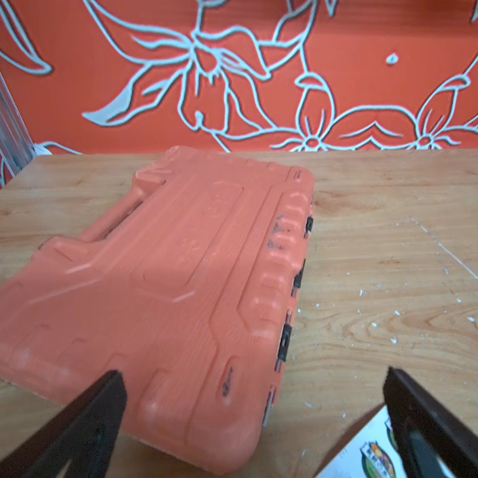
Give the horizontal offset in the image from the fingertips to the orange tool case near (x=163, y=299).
56mm left
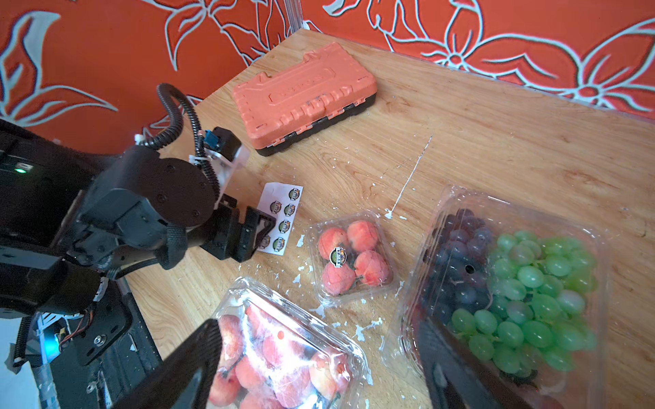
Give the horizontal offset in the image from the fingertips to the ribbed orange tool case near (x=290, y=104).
63mm left
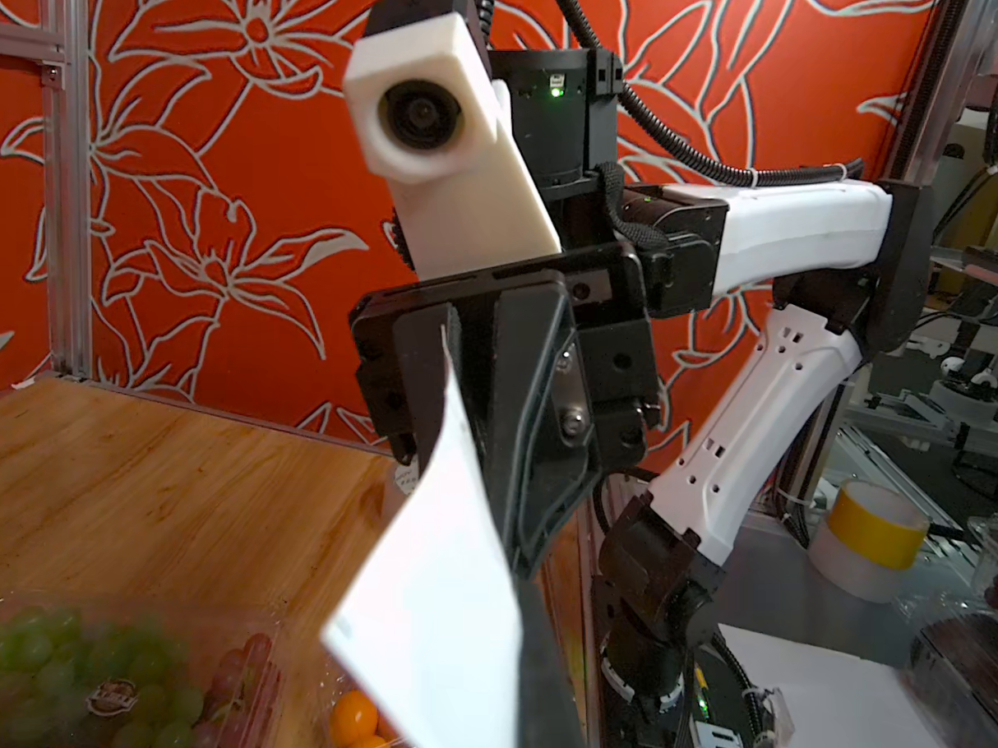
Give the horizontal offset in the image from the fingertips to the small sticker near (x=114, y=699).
216mm left
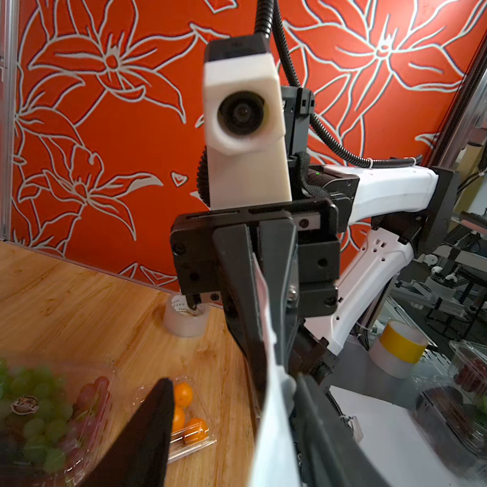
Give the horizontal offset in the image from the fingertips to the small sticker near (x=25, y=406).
213mm left
